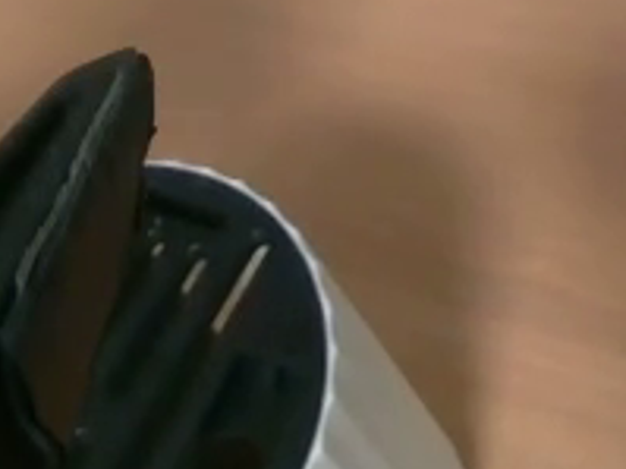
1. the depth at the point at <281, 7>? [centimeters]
I'd estimate 61.3 cm.
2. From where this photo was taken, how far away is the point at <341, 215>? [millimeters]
518 mm from the camera.
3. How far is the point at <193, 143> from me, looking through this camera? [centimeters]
Around 57.2 cm.
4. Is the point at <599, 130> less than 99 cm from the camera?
Yes
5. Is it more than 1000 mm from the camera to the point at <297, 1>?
No
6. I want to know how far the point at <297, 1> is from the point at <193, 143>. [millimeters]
Around 112 mm.
